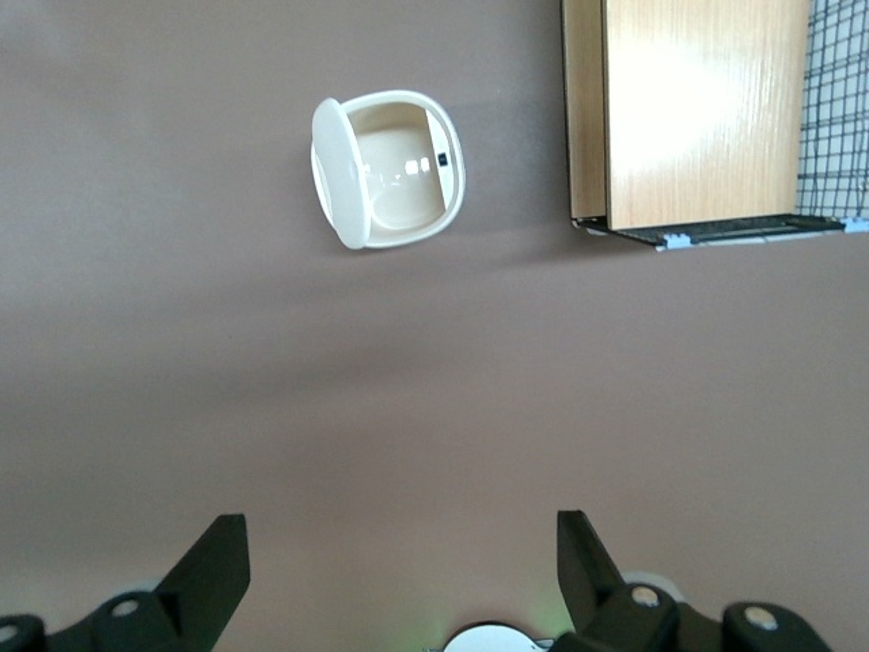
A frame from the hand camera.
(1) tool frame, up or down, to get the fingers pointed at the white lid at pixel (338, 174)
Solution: up
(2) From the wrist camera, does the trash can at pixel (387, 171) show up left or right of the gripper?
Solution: left
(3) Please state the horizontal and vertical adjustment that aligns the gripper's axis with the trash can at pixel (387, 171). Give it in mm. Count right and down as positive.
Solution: -47, -163
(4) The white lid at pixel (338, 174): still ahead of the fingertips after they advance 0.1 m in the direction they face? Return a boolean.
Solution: true
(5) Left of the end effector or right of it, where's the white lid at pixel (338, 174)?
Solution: left
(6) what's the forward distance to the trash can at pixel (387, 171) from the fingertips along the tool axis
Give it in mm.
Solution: 413
